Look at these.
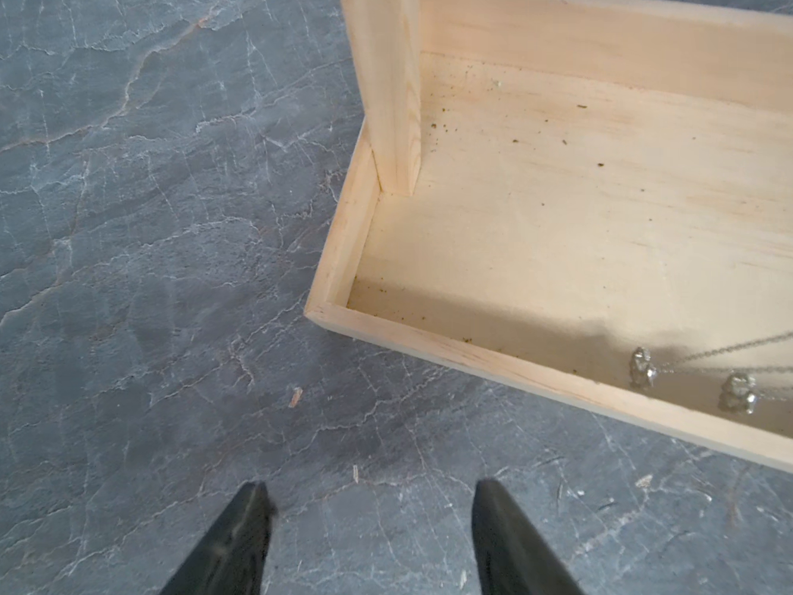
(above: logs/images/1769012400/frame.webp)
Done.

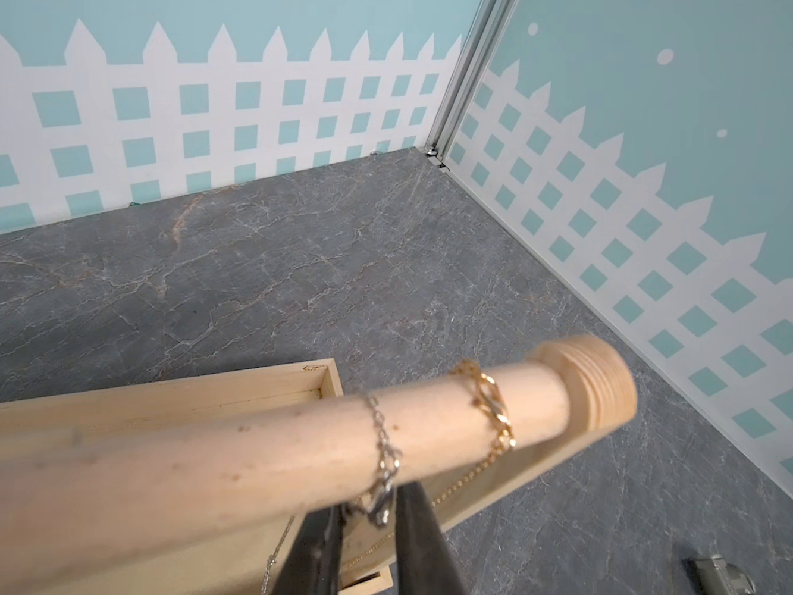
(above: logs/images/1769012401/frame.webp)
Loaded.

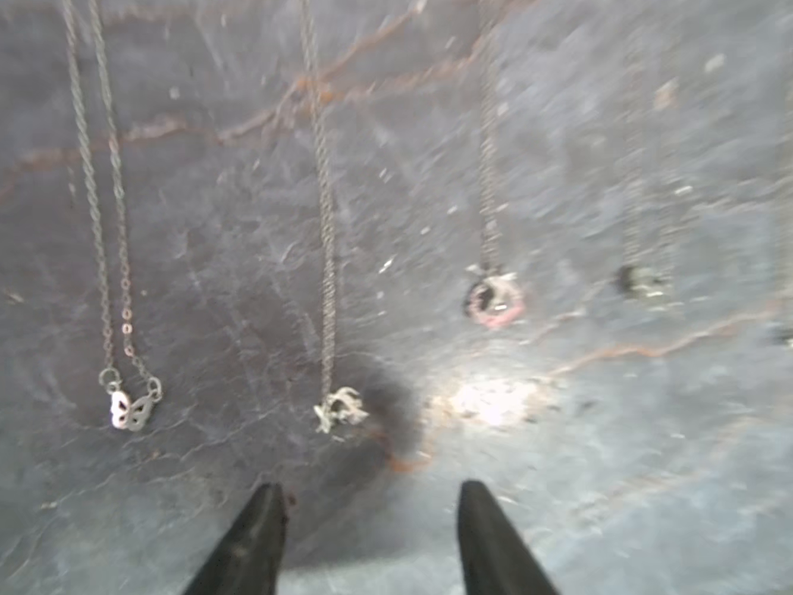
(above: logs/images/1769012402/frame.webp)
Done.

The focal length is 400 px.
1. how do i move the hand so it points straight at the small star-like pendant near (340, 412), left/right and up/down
left: 0.6cm, up: 0.6cm
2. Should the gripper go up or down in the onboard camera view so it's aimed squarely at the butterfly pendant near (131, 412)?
up
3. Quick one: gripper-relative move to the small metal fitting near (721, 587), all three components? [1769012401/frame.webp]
right: 28.7cm, down: 25.8cm, forward: 11.8cm
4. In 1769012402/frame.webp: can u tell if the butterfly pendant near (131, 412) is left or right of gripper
left
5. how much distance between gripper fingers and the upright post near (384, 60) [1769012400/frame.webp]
11.2cm
